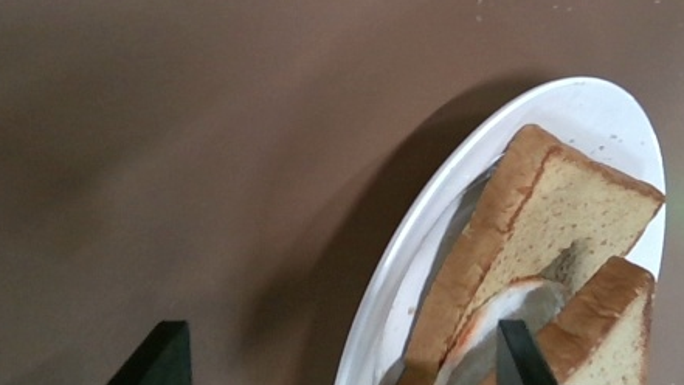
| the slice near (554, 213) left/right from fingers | Right: 3.1 in. |
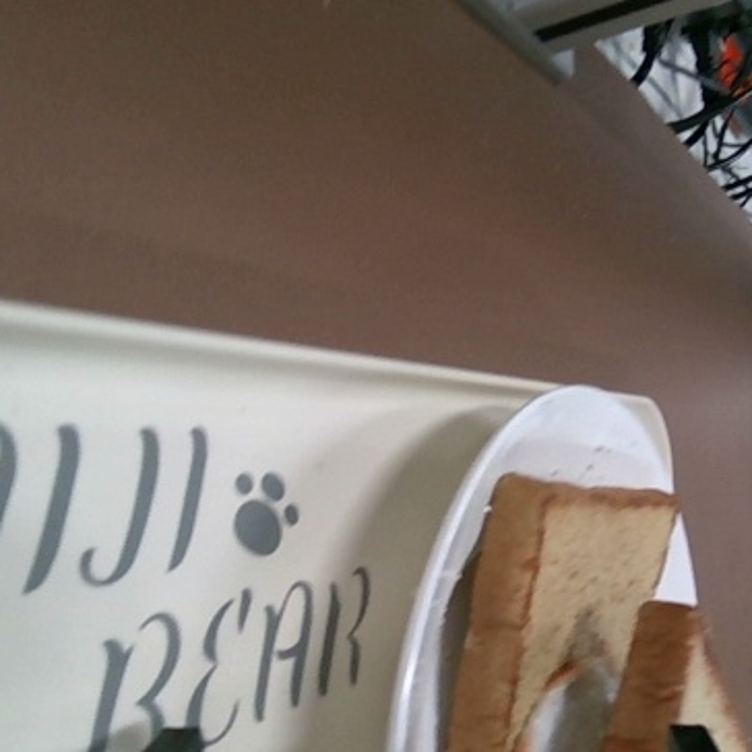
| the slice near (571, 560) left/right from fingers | Right: 1.4 in. |
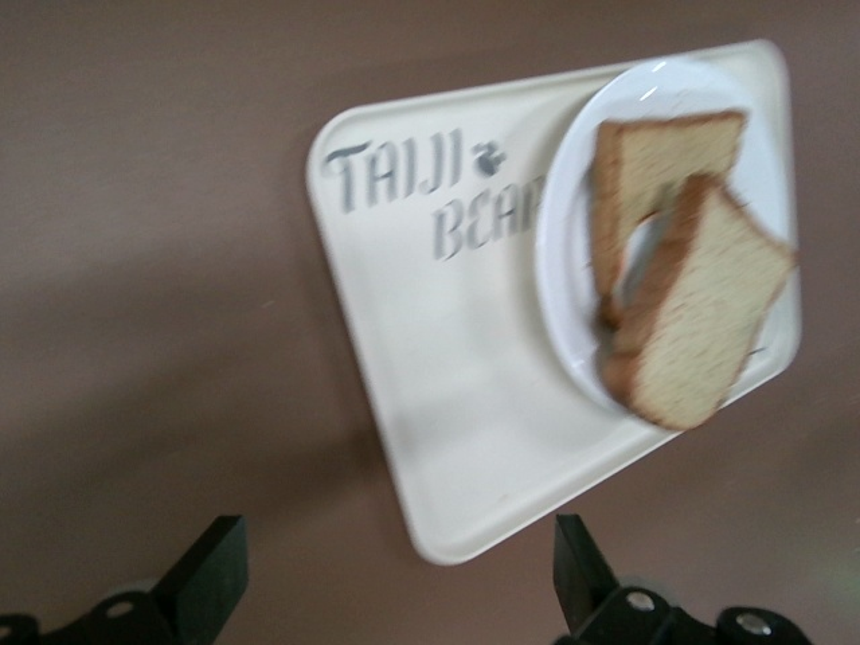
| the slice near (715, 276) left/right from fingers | Right: 6.9 in. |
